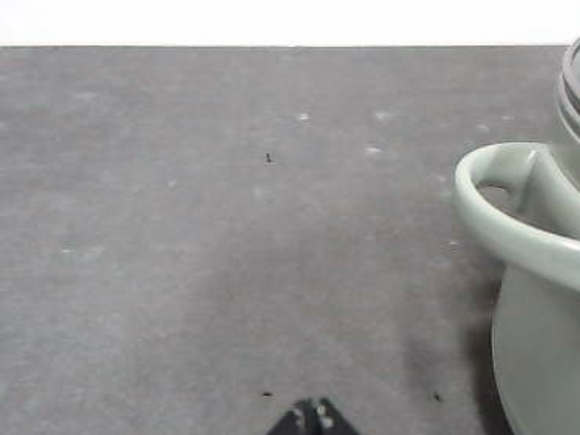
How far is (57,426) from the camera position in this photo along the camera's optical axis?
11.36 inches

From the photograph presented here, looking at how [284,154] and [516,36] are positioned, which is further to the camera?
[516,36]

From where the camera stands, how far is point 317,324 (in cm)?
34.7

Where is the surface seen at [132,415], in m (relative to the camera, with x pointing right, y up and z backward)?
(-0.066, -0.083, -0.294)

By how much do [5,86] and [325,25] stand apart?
0.319 m

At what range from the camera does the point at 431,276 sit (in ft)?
1.253

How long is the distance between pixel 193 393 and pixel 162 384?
1.6 cm

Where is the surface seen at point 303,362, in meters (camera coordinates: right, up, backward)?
(0.006, -0.067, -0.322)

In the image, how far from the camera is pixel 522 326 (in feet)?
0.826

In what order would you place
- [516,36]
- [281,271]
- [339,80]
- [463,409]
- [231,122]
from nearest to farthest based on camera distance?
[463,409] → [281,271] → [231,122] → [339,80] → [516,36]

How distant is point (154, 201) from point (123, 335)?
0.138 metres

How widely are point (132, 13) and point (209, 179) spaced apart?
33.5cm

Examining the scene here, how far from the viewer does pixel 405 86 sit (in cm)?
64.7

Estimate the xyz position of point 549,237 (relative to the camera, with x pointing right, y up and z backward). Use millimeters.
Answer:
(72, -5, -197)

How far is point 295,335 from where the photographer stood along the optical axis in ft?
1.114

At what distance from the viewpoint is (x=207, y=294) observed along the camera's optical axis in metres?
0.369

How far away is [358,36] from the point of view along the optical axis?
767 mm

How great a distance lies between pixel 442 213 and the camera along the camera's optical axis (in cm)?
44.3

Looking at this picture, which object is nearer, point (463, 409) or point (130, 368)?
point (463, 409)

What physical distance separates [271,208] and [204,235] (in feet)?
0.165

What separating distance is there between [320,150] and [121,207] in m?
0.154

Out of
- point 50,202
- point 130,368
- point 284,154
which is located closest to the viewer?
point 130,368
